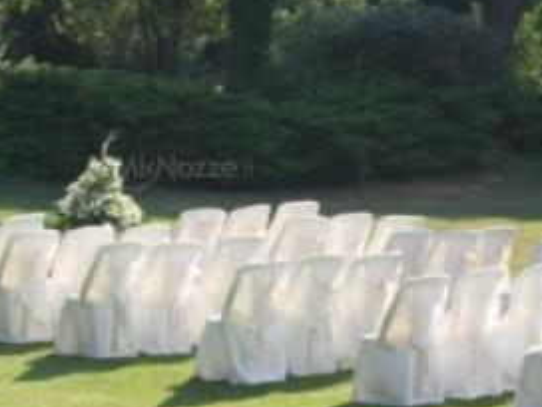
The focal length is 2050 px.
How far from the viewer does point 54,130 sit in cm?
2980

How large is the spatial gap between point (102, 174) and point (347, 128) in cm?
1207

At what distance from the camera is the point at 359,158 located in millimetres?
29443

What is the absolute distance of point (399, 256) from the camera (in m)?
15.3

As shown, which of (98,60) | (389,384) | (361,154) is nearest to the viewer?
(389,384)

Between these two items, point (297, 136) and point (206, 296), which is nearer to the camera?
point (206, 296)

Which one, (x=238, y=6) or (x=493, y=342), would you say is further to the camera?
(x=238, y=6)

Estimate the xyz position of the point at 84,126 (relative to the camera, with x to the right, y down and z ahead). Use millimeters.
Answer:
(-2702, -1113, 29653)

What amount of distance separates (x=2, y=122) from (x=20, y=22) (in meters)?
11.5

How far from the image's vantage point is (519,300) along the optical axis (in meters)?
13.9

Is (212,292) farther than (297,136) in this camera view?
No

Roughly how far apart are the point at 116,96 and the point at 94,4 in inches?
300

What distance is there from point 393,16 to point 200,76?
5118 mm

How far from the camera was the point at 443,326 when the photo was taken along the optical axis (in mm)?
13542

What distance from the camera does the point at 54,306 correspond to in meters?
15.8

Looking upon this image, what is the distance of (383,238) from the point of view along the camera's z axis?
57.2 ft

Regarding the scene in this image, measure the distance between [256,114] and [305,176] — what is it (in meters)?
1.14

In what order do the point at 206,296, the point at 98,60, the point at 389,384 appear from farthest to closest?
1. the point at 98,60
2. the point at 206,296
3. the point at 389,384

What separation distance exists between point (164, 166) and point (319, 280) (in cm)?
1514

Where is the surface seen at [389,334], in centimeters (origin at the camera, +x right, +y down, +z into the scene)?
(75, 83, 1315)

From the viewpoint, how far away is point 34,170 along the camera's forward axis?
29.5 m

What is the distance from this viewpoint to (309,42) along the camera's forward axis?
110ft

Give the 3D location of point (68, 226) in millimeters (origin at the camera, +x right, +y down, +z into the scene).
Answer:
(-1766, 201, 17858)
